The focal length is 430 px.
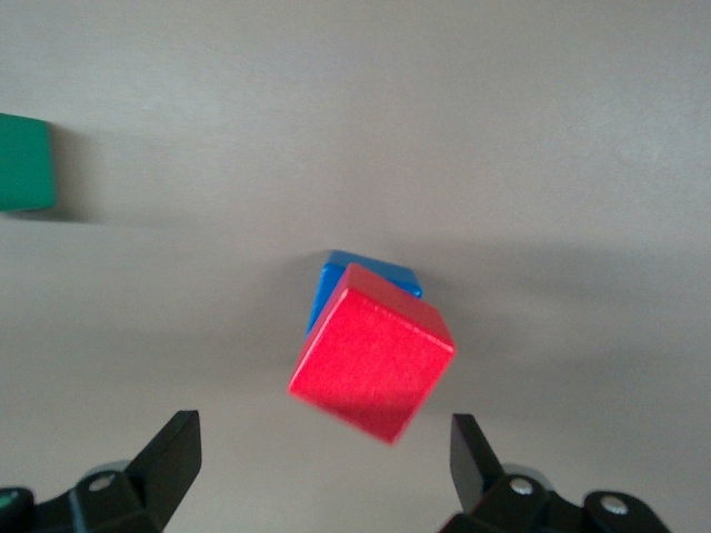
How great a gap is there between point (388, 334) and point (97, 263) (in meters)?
0.202

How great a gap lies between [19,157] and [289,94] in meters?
0.151

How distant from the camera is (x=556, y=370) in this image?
0.265 m

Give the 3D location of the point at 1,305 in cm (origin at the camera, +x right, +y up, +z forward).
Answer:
(-22.8, -2.4, 27.2)

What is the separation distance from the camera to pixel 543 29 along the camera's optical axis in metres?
0.227

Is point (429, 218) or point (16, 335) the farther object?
point (16, 335)

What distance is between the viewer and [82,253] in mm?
263

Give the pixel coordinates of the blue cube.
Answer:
(327, 287)

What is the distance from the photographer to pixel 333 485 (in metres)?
0.287

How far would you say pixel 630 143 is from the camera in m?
0.237

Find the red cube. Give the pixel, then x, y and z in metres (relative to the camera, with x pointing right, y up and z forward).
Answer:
[372, 364], at (0.005, -0.037, 0.165)

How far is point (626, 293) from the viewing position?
253 mm

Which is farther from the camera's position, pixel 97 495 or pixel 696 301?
pixel 696 301

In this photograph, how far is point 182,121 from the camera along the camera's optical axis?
24.5 centimetres

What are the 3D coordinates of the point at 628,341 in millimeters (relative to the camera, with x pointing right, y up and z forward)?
(164, -45, 259)

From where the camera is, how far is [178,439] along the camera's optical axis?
131 mm

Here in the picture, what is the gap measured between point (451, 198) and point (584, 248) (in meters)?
0.084

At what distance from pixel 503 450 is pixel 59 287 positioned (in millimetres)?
301

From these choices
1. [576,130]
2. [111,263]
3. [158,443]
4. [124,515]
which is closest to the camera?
[124,515]
